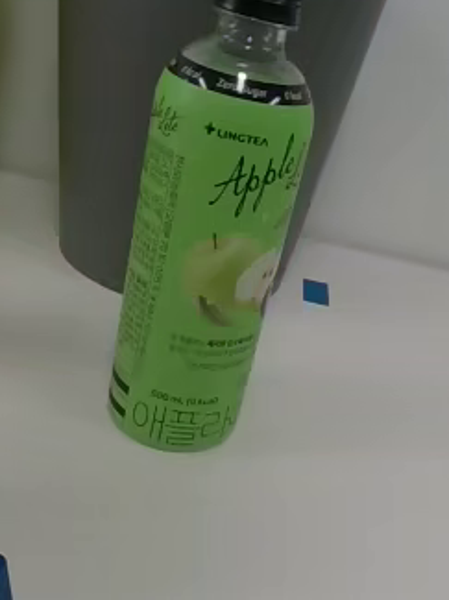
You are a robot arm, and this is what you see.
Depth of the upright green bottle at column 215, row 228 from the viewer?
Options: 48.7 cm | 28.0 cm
28.0 cm
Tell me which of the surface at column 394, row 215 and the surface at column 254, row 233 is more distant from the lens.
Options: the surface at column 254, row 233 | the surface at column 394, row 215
the surface at column 394, row 215
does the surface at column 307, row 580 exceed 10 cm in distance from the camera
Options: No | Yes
Yes
